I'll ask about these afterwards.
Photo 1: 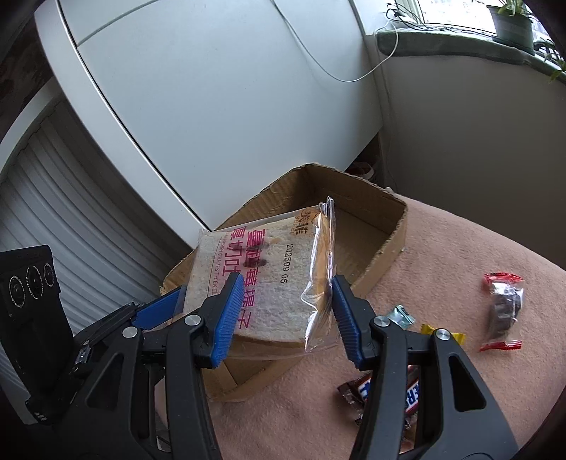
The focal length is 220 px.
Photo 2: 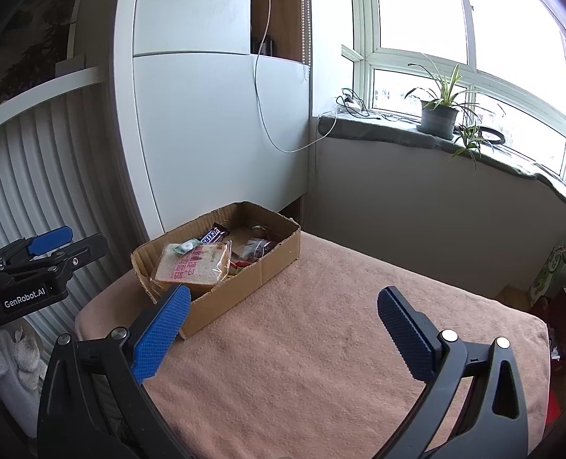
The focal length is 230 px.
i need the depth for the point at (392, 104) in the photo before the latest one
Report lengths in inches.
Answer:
roughly 21.2in
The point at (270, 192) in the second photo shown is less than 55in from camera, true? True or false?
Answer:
true
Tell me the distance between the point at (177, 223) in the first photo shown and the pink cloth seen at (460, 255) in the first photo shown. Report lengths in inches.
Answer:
roughly 14.5in
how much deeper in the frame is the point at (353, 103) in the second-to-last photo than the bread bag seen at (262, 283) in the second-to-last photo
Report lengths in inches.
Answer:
roughly 14.4in
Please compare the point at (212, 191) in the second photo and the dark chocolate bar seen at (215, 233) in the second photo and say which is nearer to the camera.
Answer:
the dark chocolate bar seen at (215, 233) in the second photo
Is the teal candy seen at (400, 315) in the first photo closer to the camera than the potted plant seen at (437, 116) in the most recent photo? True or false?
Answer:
true
